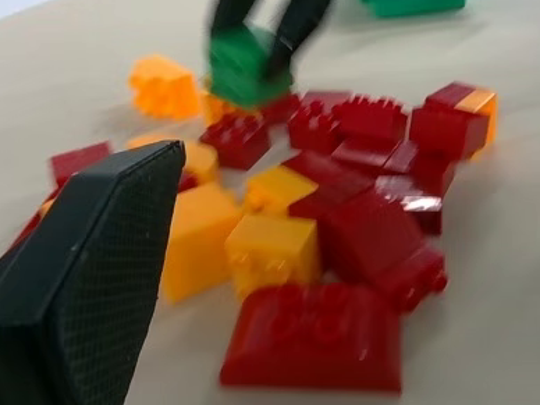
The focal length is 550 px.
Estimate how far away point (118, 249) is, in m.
0.072
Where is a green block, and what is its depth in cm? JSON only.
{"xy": [240, 50], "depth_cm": 31.7}
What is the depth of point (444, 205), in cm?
26.8
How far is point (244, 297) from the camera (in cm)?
21.2
